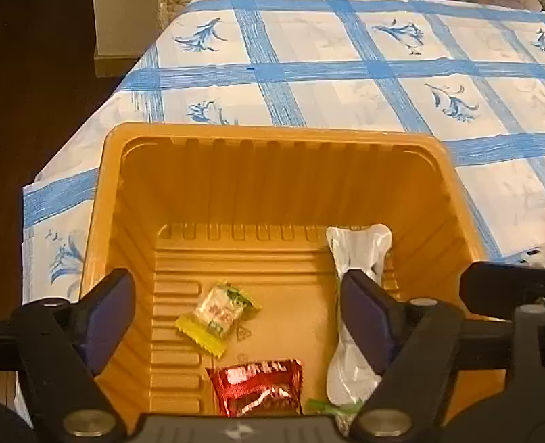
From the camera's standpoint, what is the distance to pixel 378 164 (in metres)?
0.319

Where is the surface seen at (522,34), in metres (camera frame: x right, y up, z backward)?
(0.335, 0.234, -0.574)

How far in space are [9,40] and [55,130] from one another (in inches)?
21.56

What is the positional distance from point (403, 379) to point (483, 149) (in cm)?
39.6

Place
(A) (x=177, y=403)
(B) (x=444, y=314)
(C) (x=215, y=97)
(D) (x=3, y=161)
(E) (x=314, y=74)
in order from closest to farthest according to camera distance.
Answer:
1. (B) (x=444, y=314)
2. (A) (x=177, y=403)
3. (C) (x=215, y=97)
4. (E) (x=314, y=74)
5. (D) (x=3, y=161)

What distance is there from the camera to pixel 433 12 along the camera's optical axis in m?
0.562

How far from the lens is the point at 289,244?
13.23 inches

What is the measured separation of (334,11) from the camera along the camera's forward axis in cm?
52.4

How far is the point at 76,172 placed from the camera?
13.78 inches

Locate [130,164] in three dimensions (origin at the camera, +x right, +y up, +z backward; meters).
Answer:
(-0.083, 0.033, -0.286)

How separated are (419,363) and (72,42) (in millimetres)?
1791

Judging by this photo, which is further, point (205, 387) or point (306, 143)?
point (306, 143)

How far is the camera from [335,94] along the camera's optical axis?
17.18 inches

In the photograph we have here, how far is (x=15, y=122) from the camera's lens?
1340 mm

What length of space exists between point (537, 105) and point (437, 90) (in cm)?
12.7

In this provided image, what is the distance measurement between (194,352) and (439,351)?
0.720 ft

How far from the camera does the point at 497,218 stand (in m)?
0.377

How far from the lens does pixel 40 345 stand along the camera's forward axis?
0.268ft

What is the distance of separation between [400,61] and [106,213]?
356 mm

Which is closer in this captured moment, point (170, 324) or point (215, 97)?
point (170, 324)

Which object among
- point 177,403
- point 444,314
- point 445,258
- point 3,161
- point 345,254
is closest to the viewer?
point 444,314

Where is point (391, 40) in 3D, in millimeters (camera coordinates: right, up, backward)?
(130, 191, -507)

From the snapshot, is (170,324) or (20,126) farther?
(20,126)
